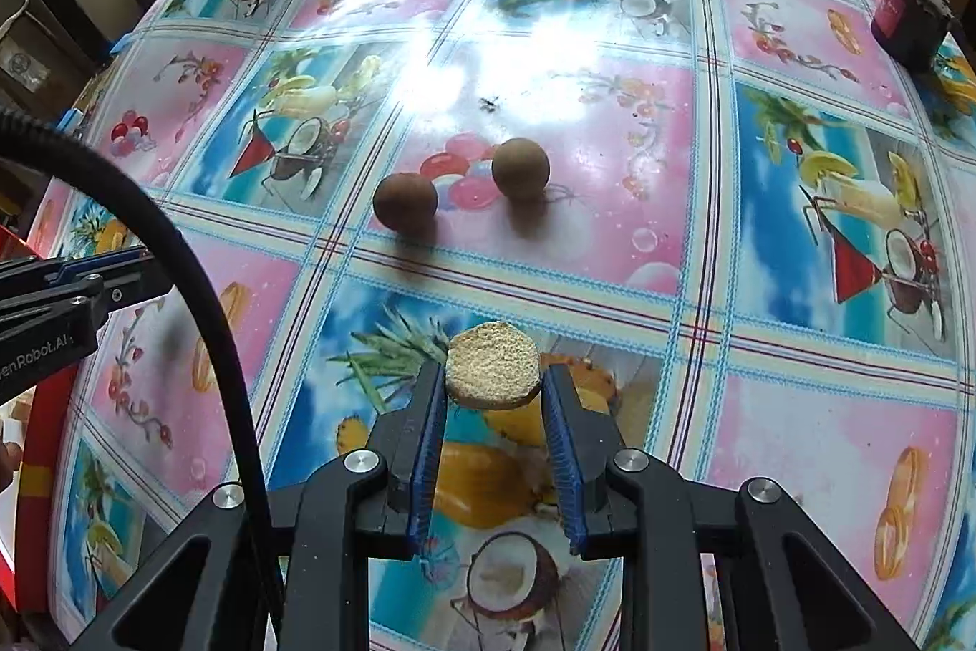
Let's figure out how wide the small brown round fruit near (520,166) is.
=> roughly 22 millimeters
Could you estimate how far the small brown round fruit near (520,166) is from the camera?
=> roughly 160 millimeters
